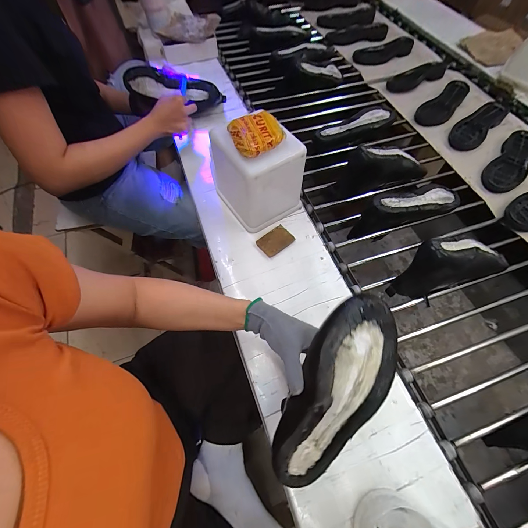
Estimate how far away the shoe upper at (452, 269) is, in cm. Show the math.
Opposite edges: (386, 294), (488, 246)
True size ≈ 22.4 cm
Size in pixels = √((488 - 386)² + (294 - 246)²) = 113 px
Focal length ≈ 270 px
Distance from the camera = focal length · true size / size in pixels = 270 · 22.4 / 113 = 53.5 cm
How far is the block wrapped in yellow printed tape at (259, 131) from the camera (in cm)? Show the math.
Opposite edges: (233, 144), (279, 123)
True size ≈ 8.6 cm
Size in pixels = √((279 - 233)² + (144 - 123)²) = 51 px
Distance from the camera = focal length · true size / size in pixels = 270 · 8.6 / 51 = 45.5 cm
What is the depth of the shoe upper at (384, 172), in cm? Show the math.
Opposite edges: (334, 189), (423, 166)
True size ≈ 22.7 cm
Size in pixels = √((423 - 334)² + (189 - 166)²) = 92 px
Distance from the camera = focal length · true size / size in pixels = 270 · 22.7 / 92 = 66.6 cm
